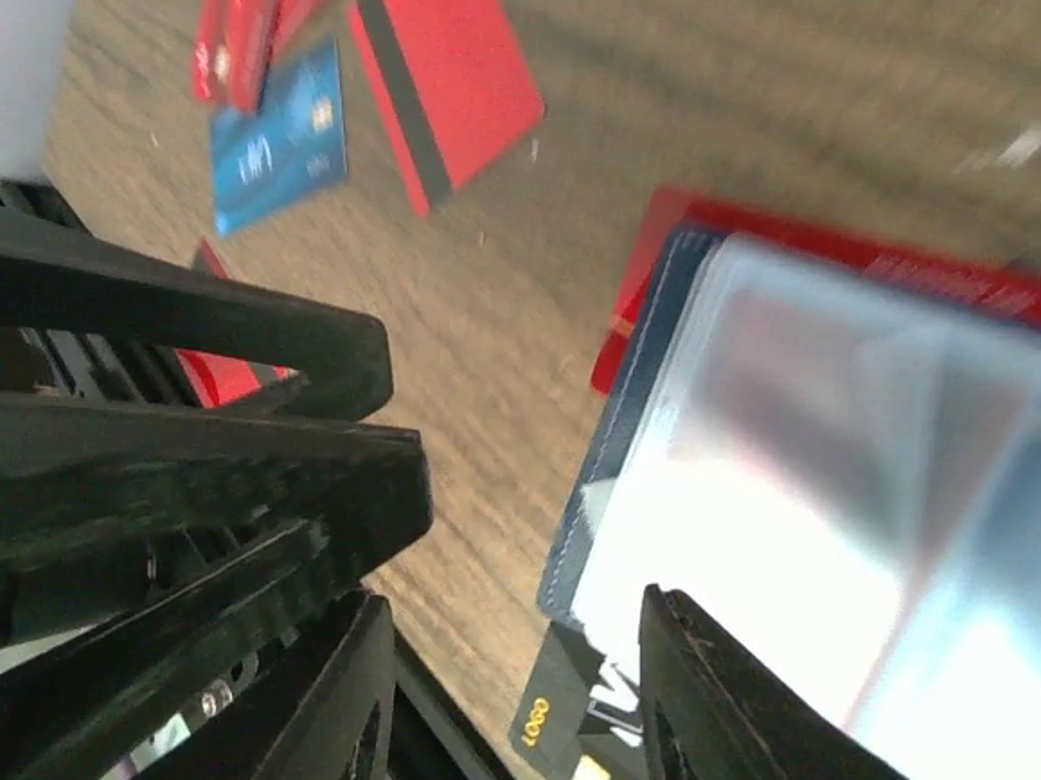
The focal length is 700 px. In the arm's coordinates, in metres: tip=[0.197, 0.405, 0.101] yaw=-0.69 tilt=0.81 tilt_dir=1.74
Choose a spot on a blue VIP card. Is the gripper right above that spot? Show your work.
Blue VIP card: at (277, 155)
Where the gripper would land: (712, 556)
Offset right in the picture: about -0.173 m
Offset up in the picture: about 0.129 m
Picture right, in the arm's axes = (cos(yaw), sin(yaw)) = (cos(-0.69), sin(-0.69)) = (0.771, -0.637)
Picture up, in the arm's axes = (-sin(yaw), cos(yaw)) = (0.637, 0.771)
Move = offset right * picture right + offset up * picture up = -0.173 * (0.771, -0.637) + 0.129 * (0.637, 0.771) = (-0.051, 0.210) m
Goal = tip + move = (0.197, 0.405) + (-0.051, 0.210) = (0.146, 0.615) m
Length of the move = sqrt((-0.051)^2 + 0.210^2) = 0.216 m
Lined up (within 0.02 m)? 0.216 >= 0.02, so no
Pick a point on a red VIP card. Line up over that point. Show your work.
Red VIP card: at (453, 83)
Where the gripper would land: (712, 556)
Offset right in the picture: about -0.081 m
Offset up in the picture: about 0.130 m
Picture right, in the arm's axes = (cos(yaw), sin(yaw)) = (cos(-0.69), sin(-0.69)) = (0.771, -0.637)
Picture up, in the arm's axes = (-sin(yaw), cos(yaw)) = (0.637, 0.771)
Move = offset right * picture right + offset up * picture up = -0.081 * (0.771, -0.637) + 0.130 * (0.637, 0.771) = (0.020, 0.152) m
Goal = tip + move = (0.197, 0.405) + (0.020, 0.152) = (0.217, 0.557) m
Length of the move = sqrt(0.020^2 + 0.152^2) = 0.153 m
Already lined up (within 0.02 m)? 0.153 >= 0.02, so no
